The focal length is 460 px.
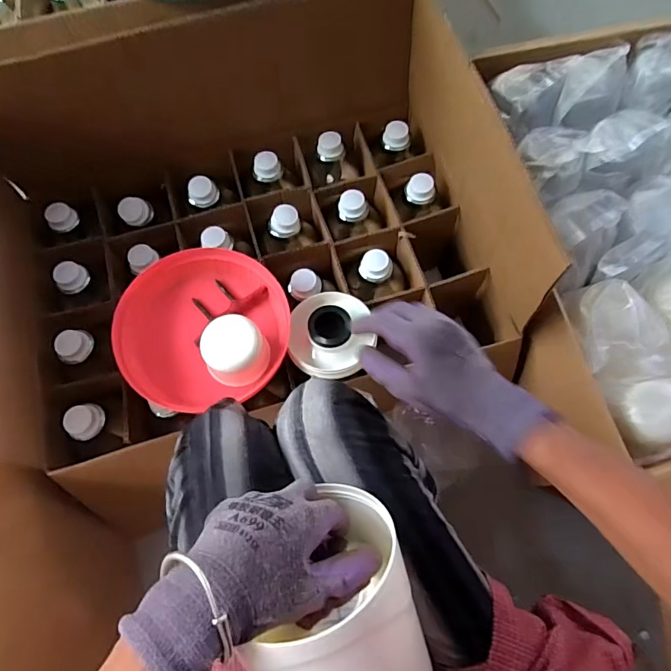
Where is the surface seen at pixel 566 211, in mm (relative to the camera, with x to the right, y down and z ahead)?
(338, -182, 670)

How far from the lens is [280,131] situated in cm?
79.0

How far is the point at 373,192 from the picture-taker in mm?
805

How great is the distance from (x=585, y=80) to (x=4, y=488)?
1.030 metres

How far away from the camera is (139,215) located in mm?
738

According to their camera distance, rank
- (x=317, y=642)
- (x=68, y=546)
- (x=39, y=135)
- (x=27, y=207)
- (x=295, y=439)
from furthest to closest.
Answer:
(x=27, y=207), (x=39, y=135), (x=68, y=546), (x=295, y=439), (x=317, y=642)

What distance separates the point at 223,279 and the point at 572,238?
0.505 meters

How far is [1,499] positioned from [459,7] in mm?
1402

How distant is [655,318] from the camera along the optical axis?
0.601 meters

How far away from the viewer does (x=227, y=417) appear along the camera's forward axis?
0.397 metres

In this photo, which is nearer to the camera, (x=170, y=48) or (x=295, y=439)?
(x=295, y=439)

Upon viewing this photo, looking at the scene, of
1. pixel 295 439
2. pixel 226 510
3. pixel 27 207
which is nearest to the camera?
pixel 226 510

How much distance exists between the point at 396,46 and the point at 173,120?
0.376m

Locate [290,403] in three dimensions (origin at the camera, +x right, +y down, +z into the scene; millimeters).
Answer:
(-41, 62, 416)

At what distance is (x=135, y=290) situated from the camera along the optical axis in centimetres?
63.2

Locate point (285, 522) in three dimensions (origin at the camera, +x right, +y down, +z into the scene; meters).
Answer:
(-0.032, 0.118, 0.290)

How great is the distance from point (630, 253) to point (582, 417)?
25.0cm

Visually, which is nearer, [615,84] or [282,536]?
[282,536]

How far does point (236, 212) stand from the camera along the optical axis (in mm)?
748

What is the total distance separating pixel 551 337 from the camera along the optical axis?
633 millimetres

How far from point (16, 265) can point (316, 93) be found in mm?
543

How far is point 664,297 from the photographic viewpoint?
64.3 centimetres

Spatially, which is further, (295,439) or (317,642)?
(295,439)
